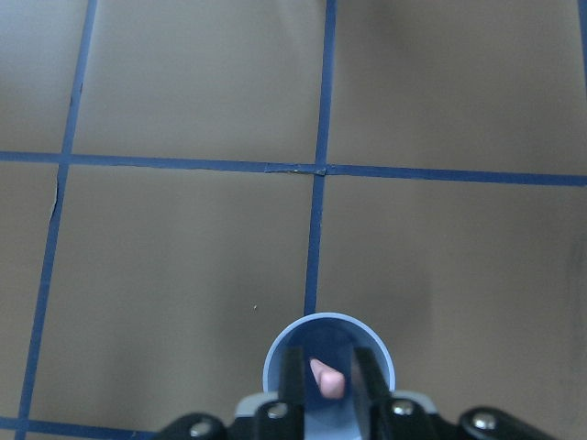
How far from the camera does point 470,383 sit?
1.136 feet

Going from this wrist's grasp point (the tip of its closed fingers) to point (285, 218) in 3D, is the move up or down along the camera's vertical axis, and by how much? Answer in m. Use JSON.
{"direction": "up", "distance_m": 0.059}

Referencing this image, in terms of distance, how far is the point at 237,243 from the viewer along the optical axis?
0.38m

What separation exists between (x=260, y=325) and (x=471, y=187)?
0.723ft

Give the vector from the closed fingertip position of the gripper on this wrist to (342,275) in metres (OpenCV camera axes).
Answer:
(0.029, -0.010, 0.209)

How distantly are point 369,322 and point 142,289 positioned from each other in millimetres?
200

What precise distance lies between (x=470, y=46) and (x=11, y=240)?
46.6cm

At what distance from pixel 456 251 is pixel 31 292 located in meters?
0.38

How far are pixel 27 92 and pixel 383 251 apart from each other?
14.96 inches

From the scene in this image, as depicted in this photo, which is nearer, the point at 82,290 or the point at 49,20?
the point at 82,290

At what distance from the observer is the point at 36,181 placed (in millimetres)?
405

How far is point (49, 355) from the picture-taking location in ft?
1.23

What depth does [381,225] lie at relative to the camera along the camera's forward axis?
375mm

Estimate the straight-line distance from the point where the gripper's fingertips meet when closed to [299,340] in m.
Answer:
0.16

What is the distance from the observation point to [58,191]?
40.2 centimetres

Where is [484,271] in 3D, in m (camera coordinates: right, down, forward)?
(0.160, 0.044, 0.362)

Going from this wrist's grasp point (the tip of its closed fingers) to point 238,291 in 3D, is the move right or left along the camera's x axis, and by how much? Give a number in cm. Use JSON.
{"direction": "left", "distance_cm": 6.2}

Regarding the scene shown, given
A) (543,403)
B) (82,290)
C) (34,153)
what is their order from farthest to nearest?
(34,153), (82,290), (543,403)

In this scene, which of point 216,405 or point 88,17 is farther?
point 88,17

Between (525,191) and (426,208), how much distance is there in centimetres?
8.6

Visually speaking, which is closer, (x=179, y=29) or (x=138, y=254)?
(x=138, y=254)

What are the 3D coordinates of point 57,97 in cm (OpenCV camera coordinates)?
(-23.5, -12.1, 41.9)

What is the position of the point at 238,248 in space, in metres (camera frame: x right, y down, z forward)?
(-0.051, 0.026, 0.379)

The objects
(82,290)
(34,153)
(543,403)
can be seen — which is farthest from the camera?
(34,153)

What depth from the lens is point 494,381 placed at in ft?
1.13

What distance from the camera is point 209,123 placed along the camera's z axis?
403 millimetres

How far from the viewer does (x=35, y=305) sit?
0.38m
